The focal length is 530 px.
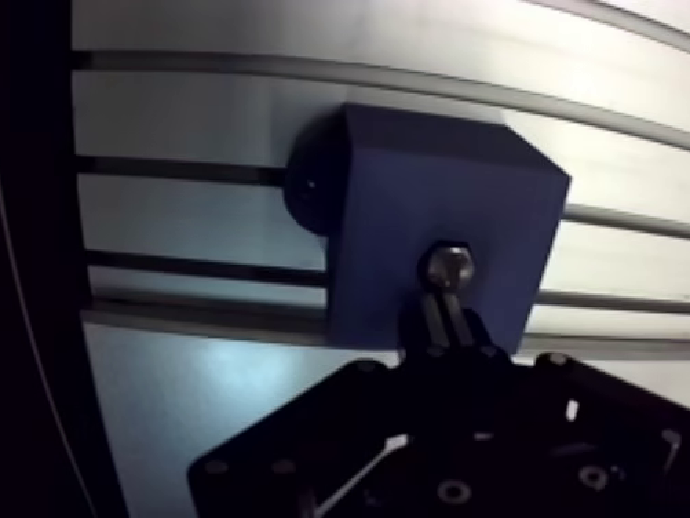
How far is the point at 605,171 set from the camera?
0.237m

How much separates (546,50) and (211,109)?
0.150 metres

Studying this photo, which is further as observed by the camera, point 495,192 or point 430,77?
point 430,77

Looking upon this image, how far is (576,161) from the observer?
0.771 ft

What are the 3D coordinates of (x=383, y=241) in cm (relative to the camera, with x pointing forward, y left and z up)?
(17.3, -1.3, 0.6)

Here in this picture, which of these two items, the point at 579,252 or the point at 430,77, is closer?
the point at 430,77

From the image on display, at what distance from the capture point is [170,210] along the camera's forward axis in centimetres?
23.9

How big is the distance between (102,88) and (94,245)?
80 mm

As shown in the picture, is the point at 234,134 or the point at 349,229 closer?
the point at 349,229

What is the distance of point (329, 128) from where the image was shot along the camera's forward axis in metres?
0.223

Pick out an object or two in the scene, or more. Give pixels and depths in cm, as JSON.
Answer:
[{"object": "slotted desk", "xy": [671, 153], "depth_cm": 23.3}, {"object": "blue block", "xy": [409, 181], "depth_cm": 16.4}]

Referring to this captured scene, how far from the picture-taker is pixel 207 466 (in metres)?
0.094

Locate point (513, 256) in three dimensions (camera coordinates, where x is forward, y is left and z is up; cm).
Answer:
(17.8, -5.8, 0.1)

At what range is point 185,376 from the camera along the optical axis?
271 mm

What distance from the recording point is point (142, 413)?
283 millimetres

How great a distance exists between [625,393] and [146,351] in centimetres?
22.9

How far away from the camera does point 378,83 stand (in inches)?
8.70
